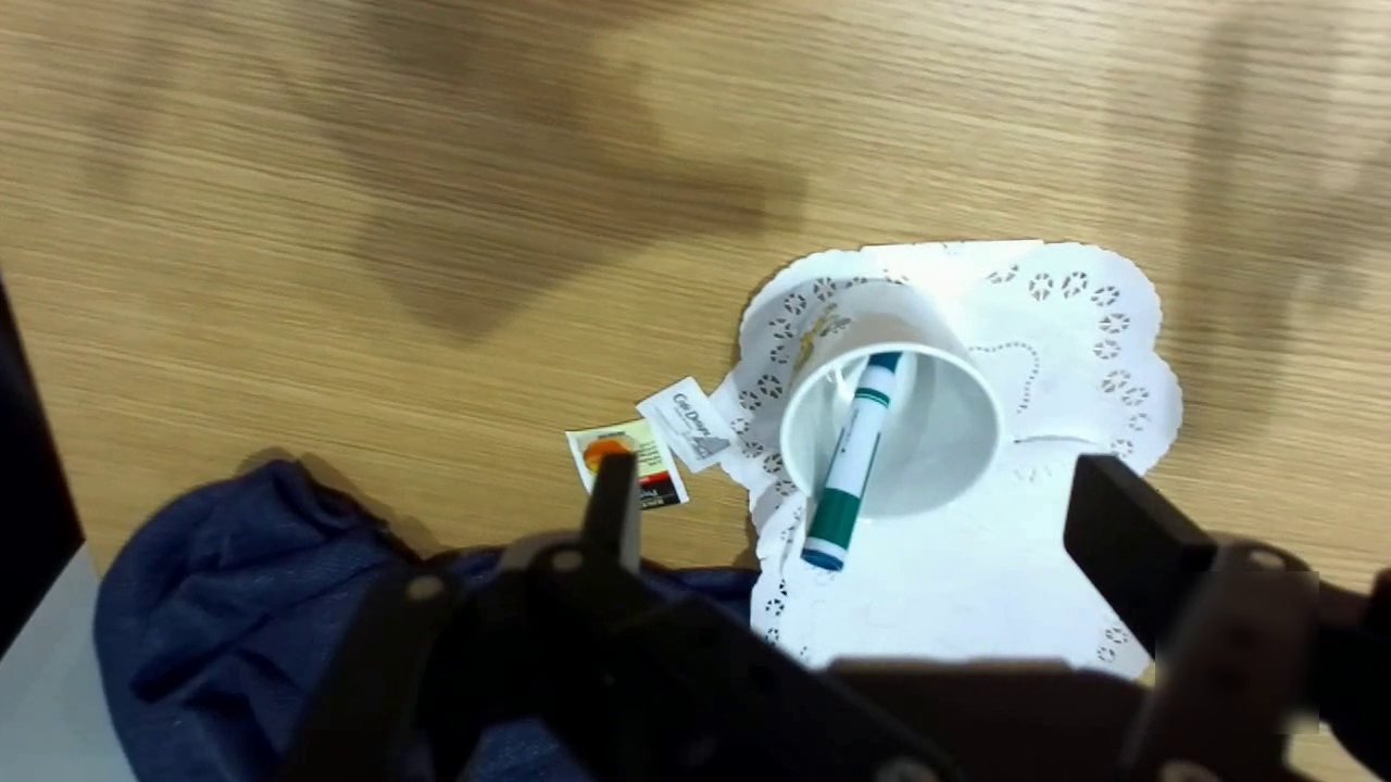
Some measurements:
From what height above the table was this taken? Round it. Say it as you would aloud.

thirty-eight centimetres

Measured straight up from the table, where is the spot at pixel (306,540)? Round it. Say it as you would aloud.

four centimetres

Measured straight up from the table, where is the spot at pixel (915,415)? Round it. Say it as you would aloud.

three centimetres

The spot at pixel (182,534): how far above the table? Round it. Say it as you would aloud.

two centimetres

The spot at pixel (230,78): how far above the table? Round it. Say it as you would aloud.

zero centimetres

